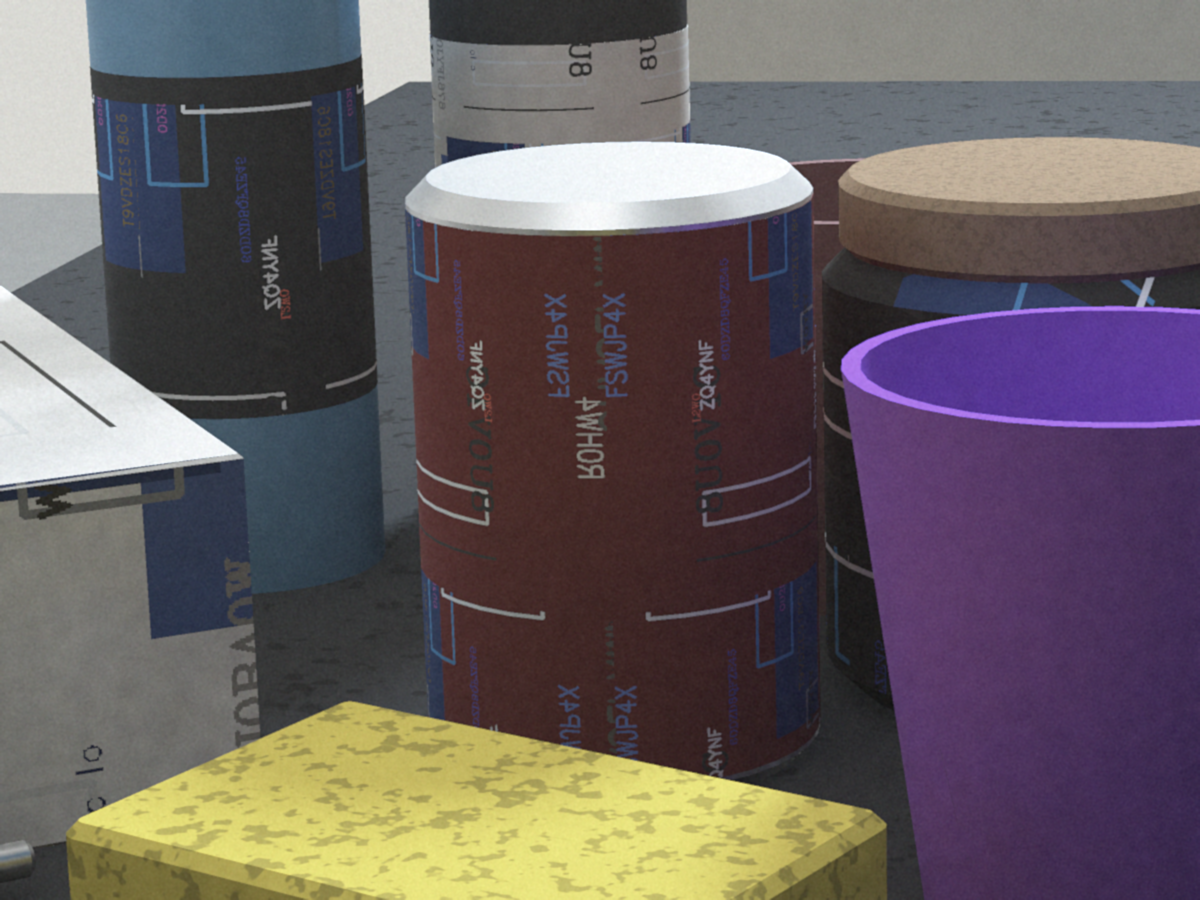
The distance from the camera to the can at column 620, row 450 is 56 cm.
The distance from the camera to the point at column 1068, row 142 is 65 cm.
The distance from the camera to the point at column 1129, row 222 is 59 cm.
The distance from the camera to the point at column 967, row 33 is 524 cm.
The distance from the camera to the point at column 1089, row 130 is 132 cm.
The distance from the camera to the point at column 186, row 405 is 71 cm.
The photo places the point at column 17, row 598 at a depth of 56 cm.
